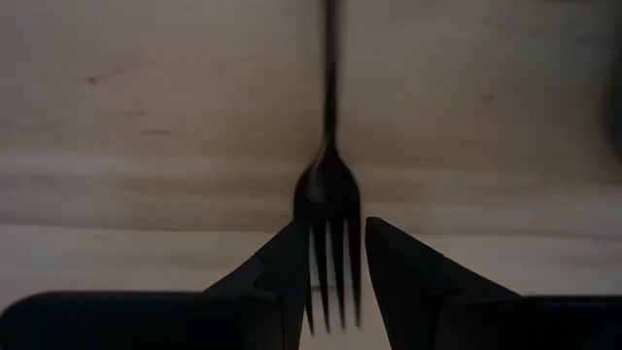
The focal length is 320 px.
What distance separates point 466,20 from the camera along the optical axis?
0.108 m

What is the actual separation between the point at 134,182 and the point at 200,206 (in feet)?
0.074

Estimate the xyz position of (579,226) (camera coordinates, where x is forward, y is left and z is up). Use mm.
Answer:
(133, -114, -20)

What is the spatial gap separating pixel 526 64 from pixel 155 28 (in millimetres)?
128

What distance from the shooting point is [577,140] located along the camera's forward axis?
0.407 ft

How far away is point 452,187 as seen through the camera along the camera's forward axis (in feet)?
0.396

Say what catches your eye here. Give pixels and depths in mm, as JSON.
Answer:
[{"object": "black fork", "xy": [330, 194], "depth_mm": 115}]

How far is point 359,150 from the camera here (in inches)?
4.44

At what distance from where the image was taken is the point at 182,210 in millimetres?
108

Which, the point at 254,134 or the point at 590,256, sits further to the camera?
the point at 590,256

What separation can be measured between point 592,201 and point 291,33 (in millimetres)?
140

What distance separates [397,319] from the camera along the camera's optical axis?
0.077 meters

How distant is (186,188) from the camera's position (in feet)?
0.351

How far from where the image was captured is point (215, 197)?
109 mm

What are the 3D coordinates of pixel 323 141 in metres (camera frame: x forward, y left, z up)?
(0.110, -0.003, 0.013)

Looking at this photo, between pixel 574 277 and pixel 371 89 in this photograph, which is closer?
pixel 371 89

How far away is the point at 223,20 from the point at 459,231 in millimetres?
115
